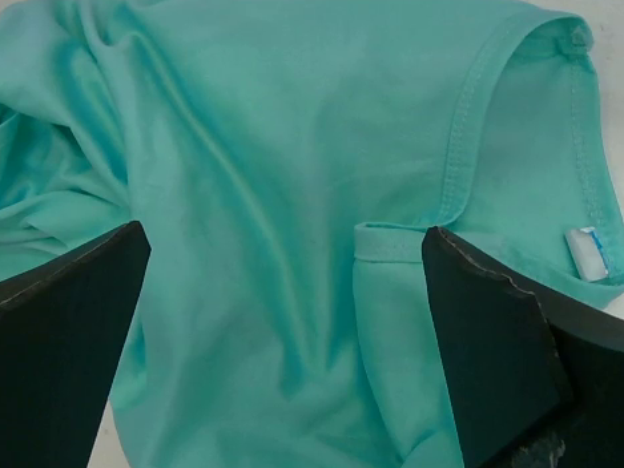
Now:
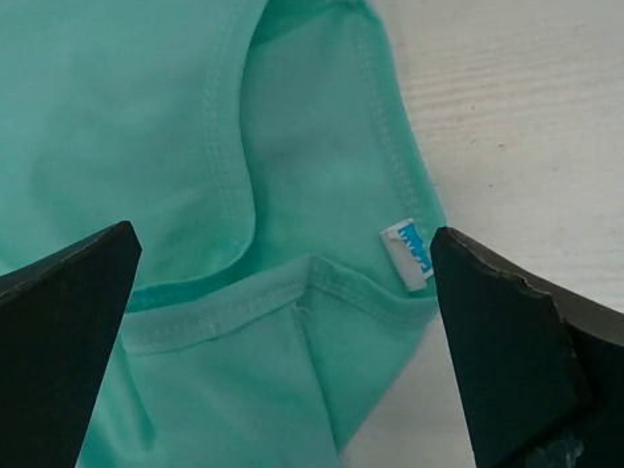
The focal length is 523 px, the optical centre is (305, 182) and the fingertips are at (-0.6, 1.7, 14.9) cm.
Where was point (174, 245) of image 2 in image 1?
[393, 202]
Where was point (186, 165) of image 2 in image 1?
[429, 140]
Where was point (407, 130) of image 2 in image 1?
[602, 159]
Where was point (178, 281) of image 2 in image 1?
[395, 224]
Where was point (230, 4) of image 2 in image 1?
[494, 33]
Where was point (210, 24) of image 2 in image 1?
[476, 44]
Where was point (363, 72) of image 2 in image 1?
[573, 109]
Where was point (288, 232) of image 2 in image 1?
[484, 215]
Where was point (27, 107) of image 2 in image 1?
[322, 70]
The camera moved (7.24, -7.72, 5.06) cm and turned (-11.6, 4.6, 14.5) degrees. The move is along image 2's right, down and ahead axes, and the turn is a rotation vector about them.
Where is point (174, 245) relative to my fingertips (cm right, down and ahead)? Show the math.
Same point in image 1: (393, 202)
Lens distortion: small
With the camera's turn undone = (393, 202) rotated by (11.6, -4.6, -14.5) degrees = (340, 79)
Parallax in x = 340 − 174 = 166 px
Pixels from centre = 340 − 305 = 35 px
Depth = (focal length × move right − pixels from centre × move ahead) / parallax = (523 × 7.24 − 35 × 5.06) / 166 = (3786.52 − 177.1) / 166 = 3609.42 / 166 = 21.7 cm
Right of the camera = (x − centre x) × depth / focal length = (174 − 305) × 21.7 / 523 = -5.4 cm
Down from the camera = (y − centre y) × depth / focal length = (245 − 182) × 21.7 / 523 = 2.6 cm
From the fingertips = (right, down, depth) − fingertips = (-5.4, 2.6, 21.7) − (-0.6, 1.7, 14.9) = (-4.8, 0.9, 6.8) cm
Between the fingers? no
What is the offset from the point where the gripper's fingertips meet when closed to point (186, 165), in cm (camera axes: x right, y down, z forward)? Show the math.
Same point in image 1: (429, 140)
Lens distortion: small
With the camera's turn undone = (429, 140) rotated by (11.6, -4.6, -14.5) degrees = (362, 7)
Parallax in x = 362 − 186 = 176 px
Pixels from centre = 362 − 305 = 57 px
Depth = (focal length × move right − pixels from centre × move ahead) / parallax = (523 × 7.24 − 57 × 5.06) / 176 = (3786.52 − 288.42) / 176 = 3498.1 / 176 = 19.9 cm
Right of the camera = (x − centre x) × depth / focal length = (186 − 305) × 19.9 / 523 = -4.5 cm
Down from the camera = (y − centre y) × depth / focal length = (165 − 182) × 19.9 / 523 = -0.6 cm
From the fingertips = (right, down, depth) − fingertips = (-4.5, -0.6, 19.9) − (-0.6, 1.7, 14.9) = (-3.9, -2.3, 5.0) cm
Between the fingers? no
